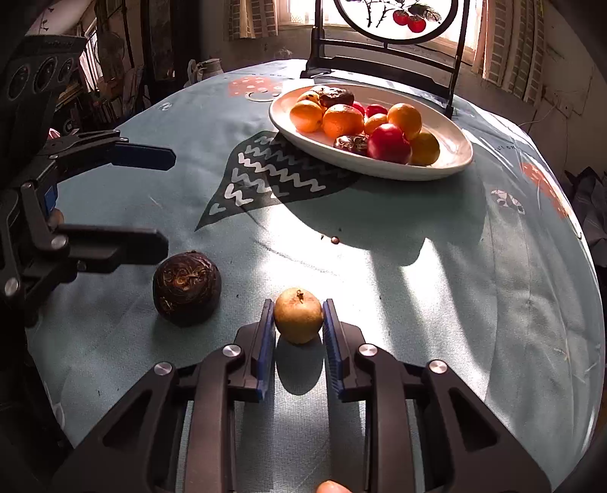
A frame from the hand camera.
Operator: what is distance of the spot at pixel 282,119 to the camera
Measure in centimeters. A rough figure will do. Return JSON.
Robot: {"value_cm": 24}
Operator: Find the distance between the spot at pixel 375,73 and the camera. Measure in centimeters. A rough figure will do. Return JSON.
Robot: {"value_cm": 42}
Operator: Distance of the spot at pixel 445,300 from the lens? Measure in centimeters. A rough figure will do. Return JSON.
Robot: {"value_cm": 13}
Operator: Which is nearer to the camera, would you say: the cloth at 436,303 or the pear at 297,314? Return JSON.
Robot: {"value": "pear"}
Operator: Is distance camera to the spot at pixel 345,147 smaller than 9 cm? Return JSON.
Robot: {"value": false}
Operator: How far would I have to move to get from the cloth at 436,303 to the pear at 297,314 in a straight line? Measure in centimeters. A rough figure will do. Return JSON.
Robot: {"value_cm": 9}
